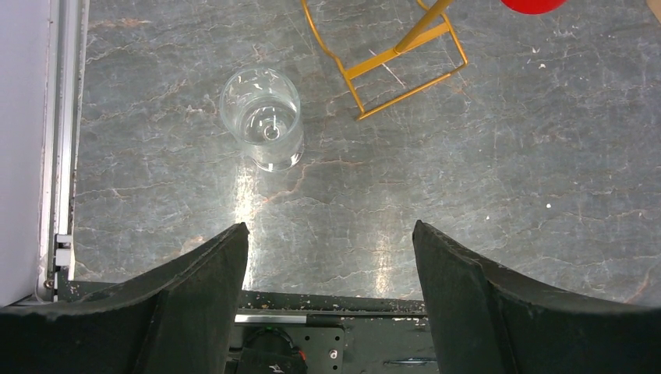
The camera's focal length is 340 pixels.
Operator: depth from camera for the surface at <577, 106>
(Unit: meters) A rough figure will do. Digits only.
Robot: 0.49
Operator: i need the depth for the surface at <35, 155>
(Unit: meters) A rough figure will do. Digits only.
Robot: 0.42
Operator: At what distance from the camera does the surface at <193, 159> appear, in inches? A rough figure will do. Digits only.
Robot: 17
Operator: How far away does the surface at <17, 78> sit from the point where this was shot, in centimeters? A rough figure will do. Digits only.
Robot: 39
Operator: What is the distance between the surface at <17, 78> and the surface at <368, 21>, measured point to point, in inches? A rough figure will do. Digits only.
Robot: 17
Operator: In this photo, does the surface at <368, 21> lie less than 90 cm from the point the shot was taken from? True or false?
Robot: True.
